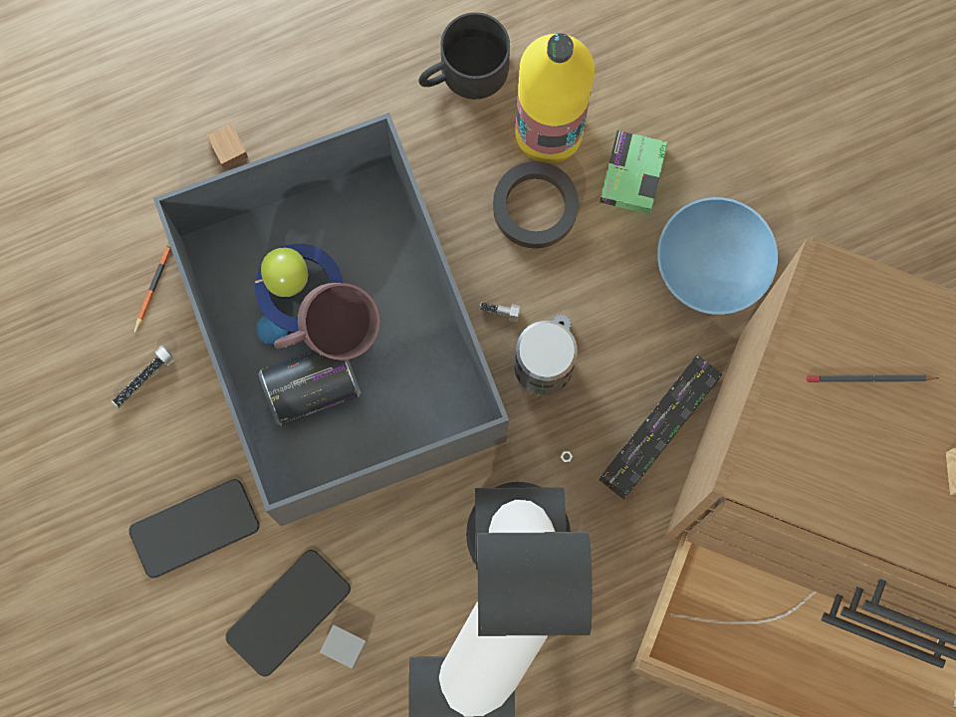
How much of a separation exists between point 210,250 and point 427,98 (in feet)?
1.126

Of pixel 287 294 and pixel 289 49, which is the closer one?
pixel 287 294

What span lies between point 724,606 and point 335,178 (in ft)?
2.394

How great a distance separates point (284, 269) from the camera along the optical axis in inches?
88.93

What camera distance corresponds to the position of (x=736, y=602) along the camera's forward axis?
90.48 inches

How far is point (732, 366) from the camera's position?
2.295 m

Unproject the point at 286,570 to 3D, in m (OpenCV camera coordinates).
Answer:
(-0.237, 0.261, 2.318)

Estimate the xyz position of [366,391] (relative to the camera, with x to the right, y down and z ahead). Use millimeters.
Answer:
(-140, 42, 2358)

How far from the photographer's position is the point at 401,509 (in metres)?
2.333

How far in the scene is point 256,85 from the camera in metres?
2.437

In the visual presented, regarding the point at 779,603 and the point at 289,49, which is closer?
the point at 779,603

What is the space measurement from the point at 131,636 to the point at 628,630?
61.0cm

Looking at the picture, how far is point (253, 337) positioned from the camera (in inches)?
93.33

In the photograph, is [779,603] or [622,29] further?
[622,29]

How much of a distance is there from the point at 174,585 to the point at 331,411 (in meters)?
0.288

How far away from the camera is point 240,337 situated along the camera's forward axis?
7.777ft

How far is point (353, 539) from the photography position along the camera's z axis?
7.630 ft
